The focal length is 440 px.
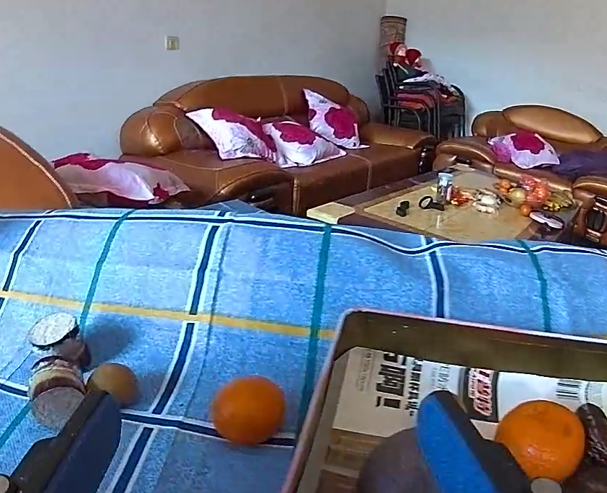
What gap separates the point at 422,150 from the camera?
10.631 ft

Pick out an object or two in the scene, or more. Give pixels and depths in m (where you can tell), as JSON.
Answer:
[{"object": "loose orange", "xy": [248, 408], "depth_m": 0.200}, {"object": "blue checked tablecloth", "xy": [190, 284], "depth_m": 0.289}, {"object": "large dull-purple round fruit", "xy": [396, 482], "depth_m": 0.142}, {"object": "small brownish kiwi-like fruit", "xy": [112, 383]}]

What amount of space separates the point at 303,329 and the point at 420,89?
375.2cm

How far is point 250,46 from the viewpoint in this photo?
2918mm

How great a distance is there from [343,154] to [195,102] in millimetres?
950

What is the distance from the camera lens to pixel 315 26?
132.12 inches

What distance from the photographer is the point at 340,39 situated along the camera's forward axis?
11.929ft

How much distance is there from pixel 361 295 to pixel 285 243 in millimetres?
63

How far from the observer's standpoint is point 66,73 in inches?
78.37

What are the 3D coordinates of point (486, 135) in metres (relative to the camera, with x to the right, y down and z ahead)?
(1.546, -0.941, 3.438)

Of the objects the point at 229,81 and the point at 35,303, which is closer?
the point at 35,303

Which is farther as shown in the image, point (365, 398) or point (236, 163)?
point (236, 163)

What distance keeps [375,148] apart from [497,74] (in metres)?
1.69

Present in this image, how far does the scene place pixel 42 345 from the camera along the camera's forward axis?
22.3cm

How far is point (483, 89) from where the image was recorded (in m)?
3.74

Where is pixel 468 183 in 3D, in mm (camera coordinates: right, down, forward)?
(794, -308, 2019)

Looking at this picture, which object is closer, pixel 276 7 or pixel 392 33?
pixel 276 7

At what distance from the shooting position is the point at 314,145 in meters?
2.52
